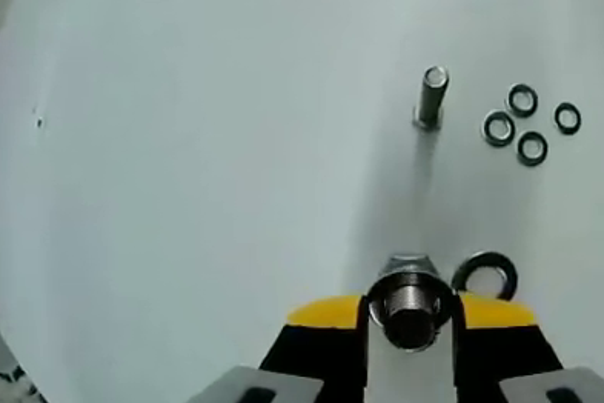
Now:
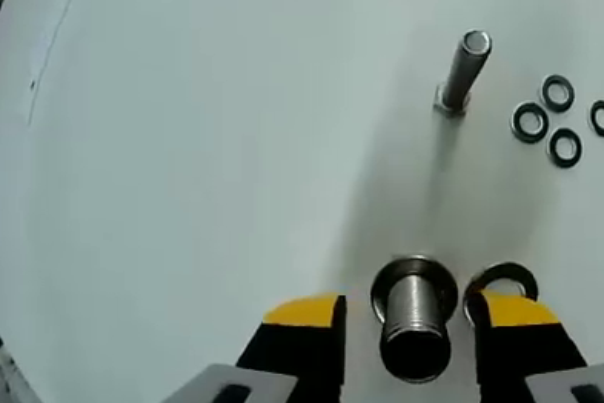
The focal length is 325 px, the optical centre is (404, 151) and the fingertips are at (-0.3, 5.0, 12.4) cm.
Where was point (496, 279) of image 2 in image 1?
[479, 268]
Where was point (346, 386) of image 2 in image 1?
[368, 388]
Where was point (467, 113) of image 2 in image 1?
[442, 126]
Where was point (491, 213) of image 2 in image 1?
[469, 211]
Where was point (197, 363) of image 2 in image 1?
[223, 371]
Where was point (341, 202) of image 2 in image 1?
[342, 213]
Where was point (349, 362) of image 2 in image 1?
[370, 362]
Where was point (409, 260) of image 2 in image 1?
[406, 273]
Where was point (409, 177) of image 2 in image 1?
[397, 186]
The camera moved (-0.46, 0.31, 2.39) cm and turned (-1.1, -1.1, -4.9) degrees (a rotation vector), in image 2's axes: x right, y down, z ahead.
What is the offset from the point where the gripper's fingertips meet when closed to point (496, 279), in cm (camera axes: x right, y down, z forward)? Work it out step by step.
Same point in image 1: (479, 268)
Lens distortion: too large to triangulate
Estimated depth ≈ 13.9 cm
Right of the camera ≈ 4.3 cm
Down from the camera ≈ 6.0 cm
From the fingertips = (right, down, depth) − fingertips = (4.3, 6.0, 13.9) − (-0.3, 5.0, 12.4) = (4.6, 1.0, 1.5) cm
If I closed now, would that point be between the fingertips? maybe
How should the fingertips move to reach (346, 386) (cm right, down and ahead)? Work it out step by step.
Same point in image 1: (368, 388)
Lens distortion: too large to triangulate
Estimated depth ≈ 13.3 cm
Right of the camera ≈ -3.0 cm
Down from the camera ≈ 12.1 cm
From the fingertips = (right, down, depth) − fingertips = (-3.0, 12.1, 13.3) − (-0.3, 5.0, 12.4) = (-2.7, 7.1, 0.9) cm
If I closed now, would that point be between the fingertips? no
